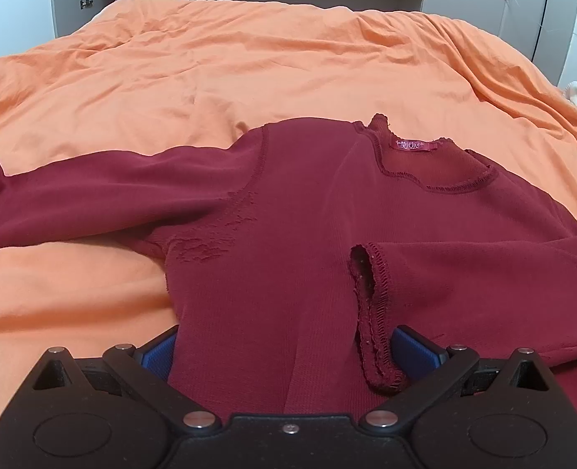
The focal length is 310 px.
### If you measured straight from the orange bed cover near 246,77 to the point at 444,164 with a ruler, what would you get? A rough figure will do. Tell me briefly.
Close to 33cm.

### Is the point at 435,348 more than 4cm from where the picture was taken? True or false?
True

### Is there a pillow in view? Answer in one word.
No

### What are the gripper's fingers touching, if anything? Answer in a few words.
A dark red garment

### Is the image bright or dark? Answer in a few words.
Bright and evenly lit

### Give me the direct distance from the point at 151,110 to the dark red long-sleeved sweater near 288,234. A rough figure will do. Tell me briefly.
About 30cm.

